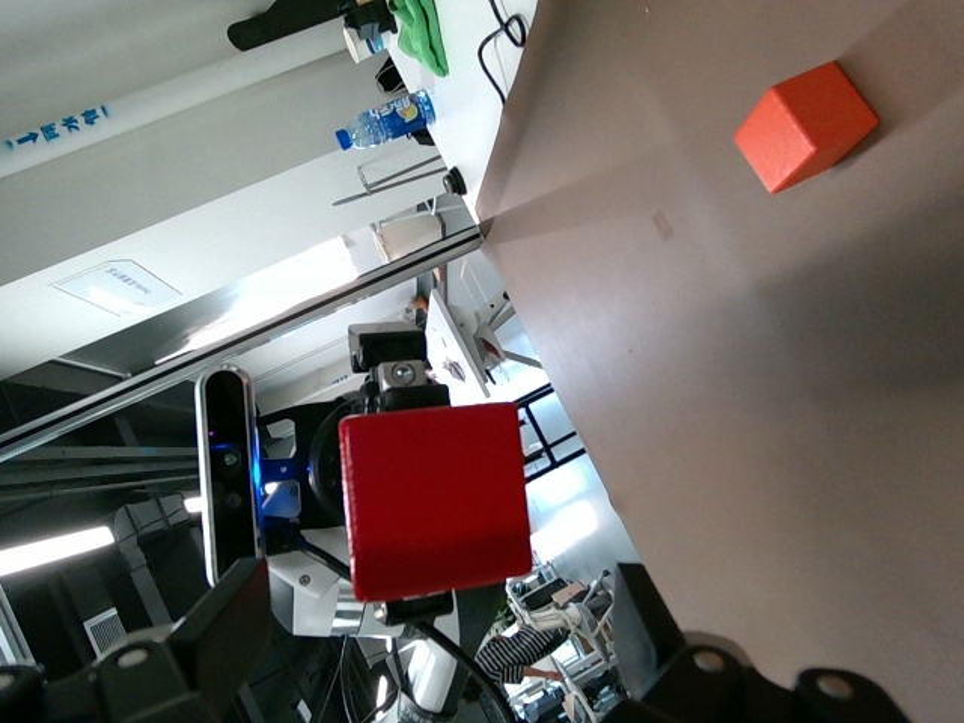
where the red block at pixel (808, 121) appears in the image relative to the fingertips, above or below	Above.
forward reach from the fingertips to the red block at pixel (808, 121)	0.196 m.
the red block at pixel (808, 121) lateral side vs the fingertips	Right.
